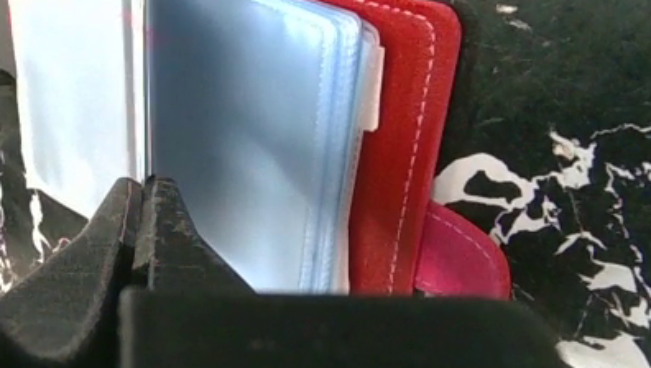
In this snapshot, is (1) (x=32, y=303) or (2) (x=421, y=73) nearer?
(1) (x=32, y=303)

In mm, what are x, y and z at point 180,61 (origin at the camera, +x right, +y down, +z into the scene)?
(-37, -31, 176)

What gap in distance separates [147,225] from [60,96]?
0.383 ft

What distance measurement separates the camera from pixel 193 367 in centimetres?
3.2

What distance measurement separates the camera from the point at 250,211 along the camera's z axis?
0.586 feet

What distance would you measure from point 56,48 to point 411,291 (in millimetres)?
122

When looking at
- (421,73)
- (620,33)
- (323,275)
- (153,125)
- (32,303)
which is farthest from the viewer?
(153,125)

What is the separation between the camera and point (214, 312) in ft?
0.111

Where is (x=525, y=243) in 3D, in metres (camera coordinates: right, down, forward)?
(0.036, 0.011, 0.146)

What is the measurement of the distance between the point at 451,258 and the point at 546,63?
0.045m

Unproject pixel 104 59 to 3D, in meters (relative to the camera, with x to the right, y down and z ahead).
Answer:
(-0.062, -0.035, 0.191)

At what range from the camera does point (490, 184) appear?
0.478 feet

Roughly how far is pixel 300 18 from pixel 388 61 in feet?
0.065

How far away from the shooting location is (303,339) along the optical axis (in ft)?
0.111

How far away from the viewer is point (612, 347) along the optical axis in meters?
0.144

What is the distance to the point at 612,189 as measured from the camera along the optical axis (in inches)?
5.18

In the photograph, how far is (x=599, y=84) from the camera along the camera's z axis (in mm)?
126

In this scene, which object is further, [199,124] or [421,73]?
[199,124]

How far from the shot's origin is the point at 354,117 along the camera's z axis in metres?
0.149

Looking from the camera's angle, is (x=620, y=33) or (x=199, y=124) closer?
(x=620, y=33)

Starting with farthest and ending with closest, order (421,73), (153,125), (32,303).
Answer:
(153,125)
(421,73)
(32,303)

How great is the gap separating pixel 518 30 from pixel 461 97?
0.018 meters

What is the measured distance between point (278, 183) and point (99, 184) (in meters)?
0.076
